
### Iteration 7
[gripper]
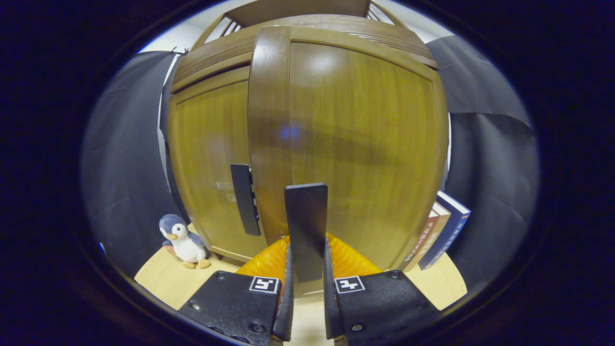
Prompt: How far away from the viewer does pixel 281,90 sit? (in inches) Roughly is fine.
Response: 5 inches.

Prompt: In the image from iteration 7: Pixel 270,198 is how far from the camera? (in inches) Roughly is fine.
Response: 7 inches.


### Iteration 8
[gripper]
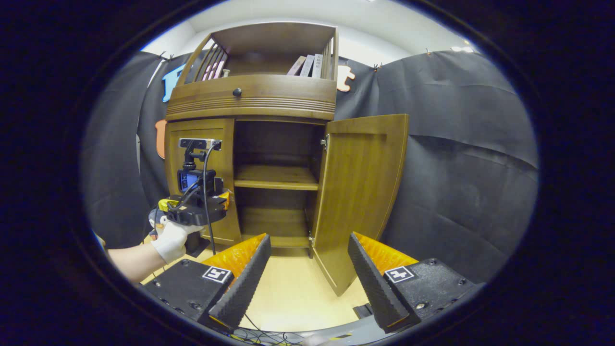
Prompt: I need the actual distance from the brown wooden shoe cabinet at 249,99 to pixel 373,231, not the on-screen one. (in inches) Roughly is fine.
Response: 18 inches.


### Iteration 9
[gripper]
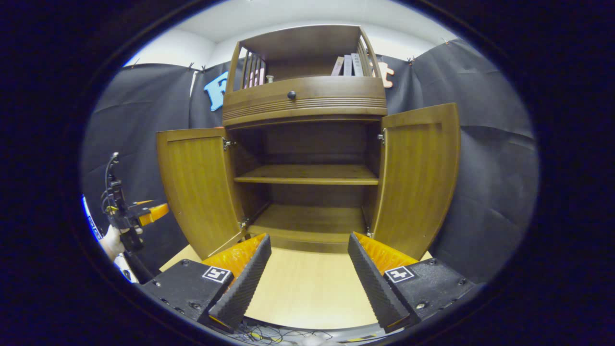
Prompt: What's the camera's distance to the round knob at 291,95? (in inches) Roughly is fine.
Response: 15 inches.

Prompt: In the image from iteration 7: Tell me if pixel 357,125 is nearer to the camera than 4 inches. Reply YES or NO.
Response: NO.

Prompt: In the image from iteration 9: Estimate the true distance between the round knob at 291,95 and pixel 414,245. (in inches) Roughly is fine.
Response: 20 inches.

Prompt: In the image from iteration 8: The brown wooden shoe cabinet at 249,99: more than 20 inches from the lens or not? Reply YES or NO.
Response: NO.

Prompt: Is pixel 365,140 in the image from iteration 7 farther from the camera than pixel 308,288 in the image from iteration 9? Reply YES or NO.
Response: NO.

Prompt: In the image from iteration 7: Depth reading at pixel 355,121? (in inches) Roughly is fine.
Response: 6 inches.

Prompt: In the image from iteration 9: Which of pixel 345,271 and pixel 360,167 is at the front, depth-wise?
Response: Pixel 345,271.

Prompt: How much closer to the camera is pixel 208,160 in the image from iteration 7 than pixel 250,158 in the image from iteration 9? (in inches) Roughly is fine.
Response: 16 inches.

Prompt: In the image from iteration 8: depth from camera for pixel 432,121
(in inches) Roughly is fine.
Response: 22 inches.

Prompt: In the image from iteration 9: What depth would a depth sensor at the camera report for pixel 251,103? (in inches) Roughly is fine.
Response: 16 inches.

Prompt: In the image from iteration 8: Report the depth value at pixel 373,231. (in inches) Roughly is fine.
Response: 9 inches.

